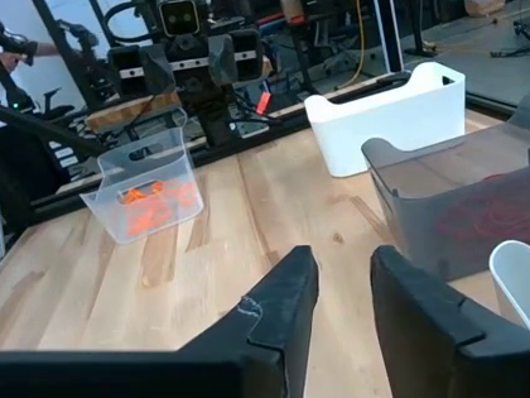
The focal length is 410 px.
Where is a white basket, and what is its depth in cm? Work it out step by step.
Location: (414, 115)
Edge pixels: (317, 140), (463, 96)
Span in the image = sqrt((463 - 317)^2 + (140 - 96)^2) = 152 px
True span ≈ 17.9 cm
Depth = focal length * true span / span in the image = 410 * 17.9 / 152 = 48.3 cm
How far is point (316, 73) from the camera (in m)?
4.470
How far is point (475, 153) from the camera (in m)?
0.409
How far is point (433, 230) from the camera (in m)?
0.291
